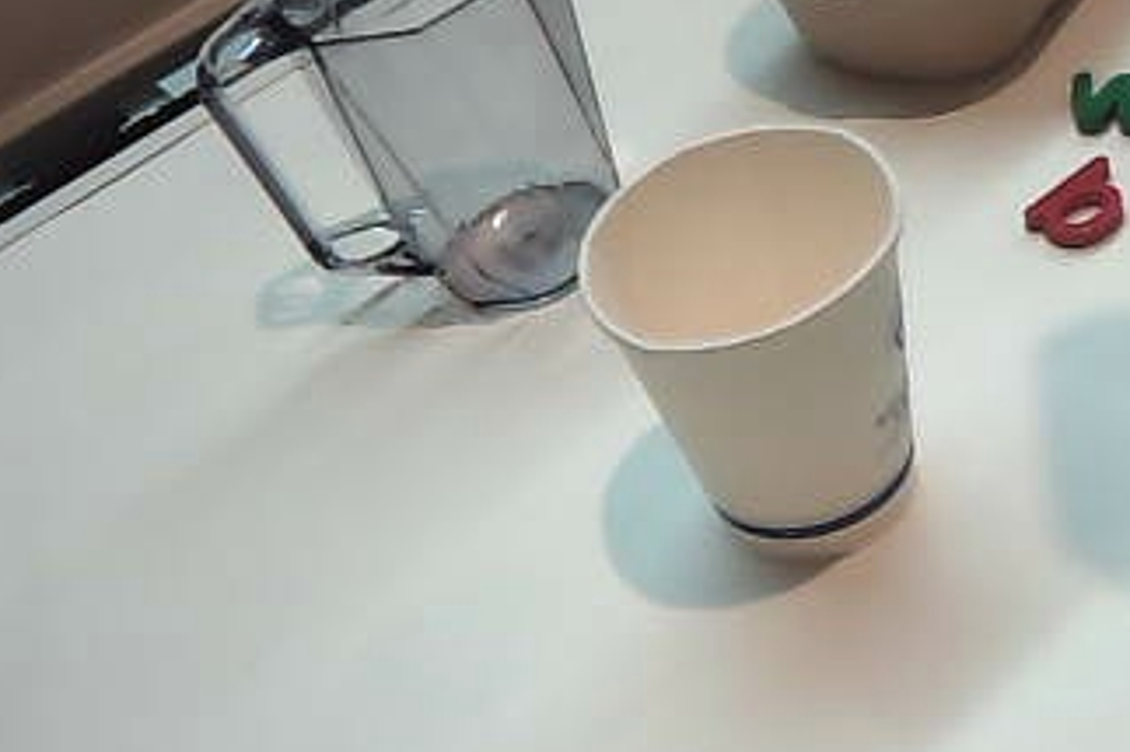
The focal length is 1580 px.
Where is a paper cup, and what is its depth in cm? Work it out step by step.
Position in the image: (739, 271)
Endpoints: (733, 133), (758, 545)
Size in pixels = sqrt((758 - 733)**2 + (545 - 133)**2) = 413 px
Actual size ~ 9.8 cm
Distance from the camera = focal length * actual size / size in pixels = 1580 * 9.8 / 413 = 37.5 cm
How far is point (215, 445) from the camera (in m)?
0.477
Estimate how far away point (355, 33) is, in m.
0.458
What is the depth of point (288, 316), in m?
0.514
